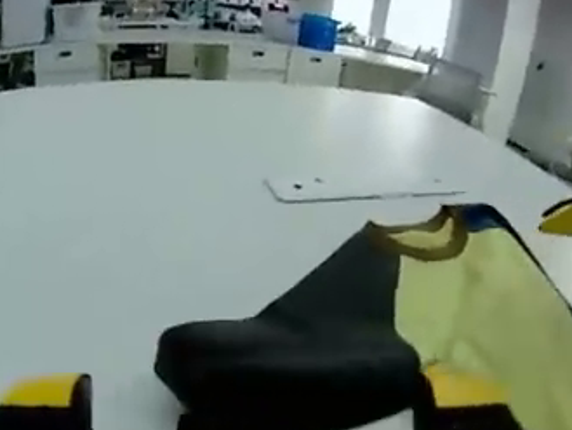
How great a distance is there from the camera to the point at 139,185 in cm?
36.8

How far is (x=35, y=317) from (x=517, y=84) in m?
4.995

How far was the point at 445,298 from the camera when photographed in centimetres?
28.3

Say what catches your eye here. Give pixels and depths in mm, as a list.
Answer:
- garment (442, 340): 240 mm
- flat pale template (372, 187): 457 mm
- brown collar (416, 234): 363 mm

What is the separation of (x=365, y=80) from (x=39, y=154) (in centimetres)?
293.7

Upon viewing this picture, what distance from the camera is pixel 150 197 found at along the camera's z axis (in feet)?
1.150

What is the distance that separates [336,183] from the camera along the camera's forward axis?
444 mm

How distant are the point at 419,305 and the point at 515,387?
104 mm

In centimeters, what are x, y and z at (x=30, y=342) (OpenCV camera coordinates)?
(-15.9, 8.0, 17.9)

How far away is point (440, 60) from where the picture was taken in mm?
2634

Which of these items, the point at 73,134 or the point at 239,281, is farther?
the point at 73,134

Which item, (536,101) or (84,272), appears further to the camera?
(536,101)

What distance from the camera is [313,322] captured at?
23.6 centimetres

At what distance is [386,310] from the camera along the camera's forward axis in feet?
0.862

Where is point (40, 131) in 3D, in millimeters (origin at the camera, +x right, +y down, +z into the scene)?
(-380, -135, 472)

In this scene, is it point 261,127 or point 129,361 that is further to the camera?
point 261,127

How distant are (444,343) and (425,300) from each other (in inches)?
1.84

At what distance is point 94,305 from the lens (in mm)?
220
